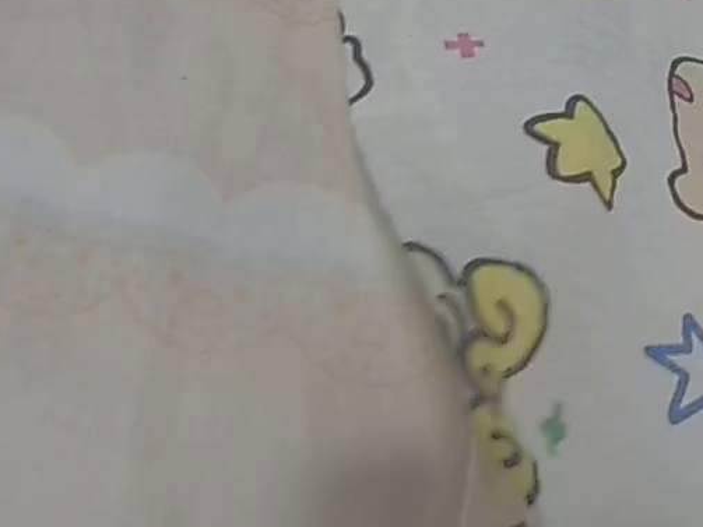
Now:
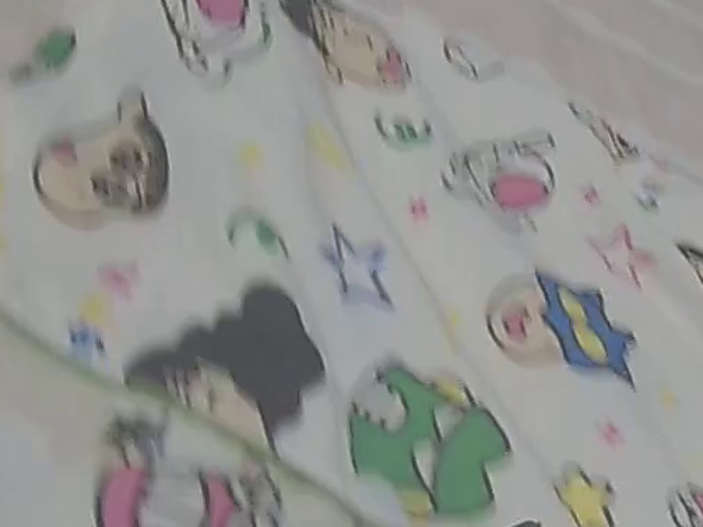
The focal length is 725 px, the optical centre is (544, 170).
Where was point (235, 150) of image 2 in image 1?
out of view
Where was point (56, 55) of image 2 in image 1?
out of view
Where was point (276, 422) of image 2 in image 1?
out of view
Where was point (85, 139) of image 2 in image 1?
out of view
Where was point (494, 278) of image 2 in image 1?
out of view
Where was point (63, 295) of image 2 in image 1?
out of view
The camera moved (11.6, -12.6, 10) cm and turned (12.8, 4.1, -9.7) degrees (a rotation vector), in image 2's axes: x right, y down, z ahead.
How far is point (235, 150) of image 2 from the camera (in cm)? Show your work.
Match in image 1: out of view, so can't triangulate
Estimated depth ≈ 20.9 cm
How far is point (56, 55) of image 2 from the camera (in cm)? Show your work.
Match in image 1: out of view, so can't triangulate
Estimated depth ≈ 21.0 cm
